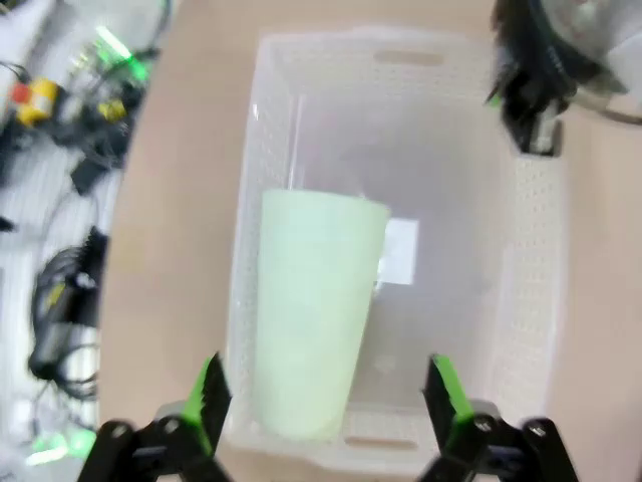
Relative to the camera, is the spot at pixel (454, 295) nearer than the spot at pixel (304, 248)?
=> No.
Tell me the distance from the viewpoint to the spot at pixel (341, 78). In centimeters, please. Just the number.
=> 32.0
I want to know how far the spot at pixel (549, 226) is from the spot at pixel (454, 295). In centimeters, please. Just the number.
=> 11.1
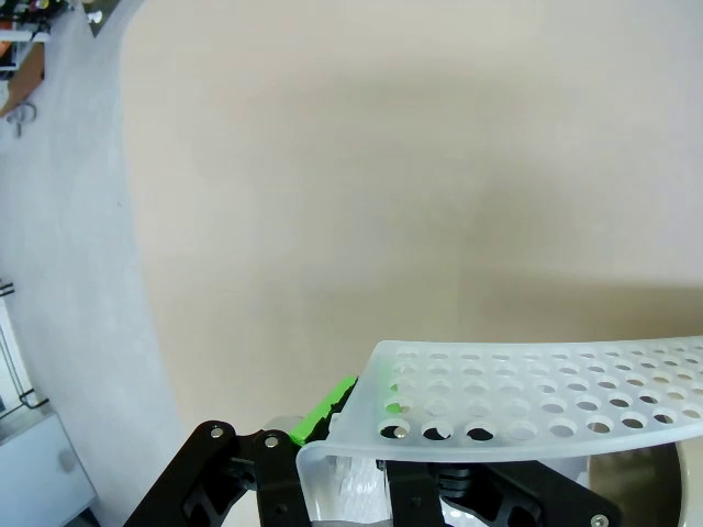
Relative to the camera, is the spot at pixel (599, 423) nearer than the spot at pixel (75, 226)?
=> Yes.
Tell me the distance from the viewpoint to the spot at pixel (517, 395). In centimeters, please. Just the number.
=> 10.7
I want to know how far the spot at pixel (656, 242) is from the spot at pixel (223, 129). In centimeters, please. Just the number.
=> 23.3
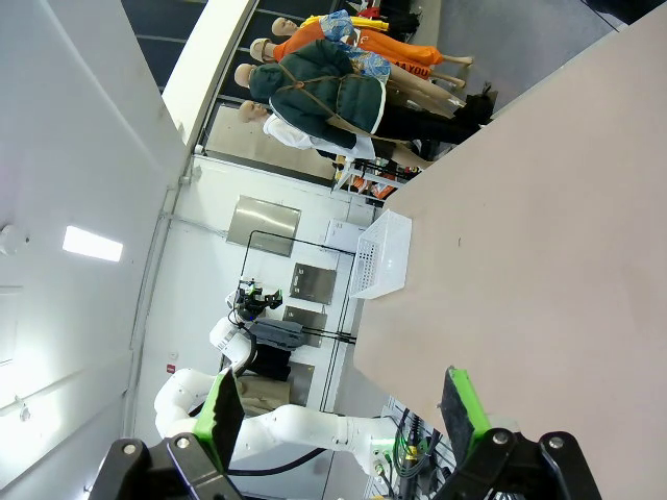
Relative to the camera, is the spot at pixel (564, 469) nearer than the spot at pixel (205, 429)?
=> Yes.
Tell me the distance from the viewpoint to the spot at pixel (237, 198). In centimeters, please. Just the number.
=> 421.9
I want to know how far the spot at pixel (205, 429) is from the spot at pixel (593, 79). In centimeters, please. Just the number.
=> 57.8
